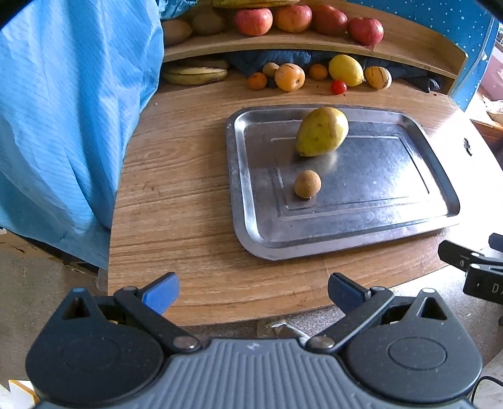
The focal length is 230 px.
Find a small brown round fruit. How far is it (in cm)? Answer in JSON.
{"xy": [308, 182], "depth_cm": 22.7}
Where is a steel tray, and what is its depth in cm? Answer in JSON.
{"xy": [386, 188], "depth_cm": 25.0}
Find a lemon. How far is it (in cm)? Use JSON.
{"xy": [345, 68], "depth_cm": 30.6}
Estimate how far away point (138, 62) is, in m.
0.25
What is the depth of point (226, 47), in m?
0.29
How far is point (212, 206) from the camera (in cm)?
23.9
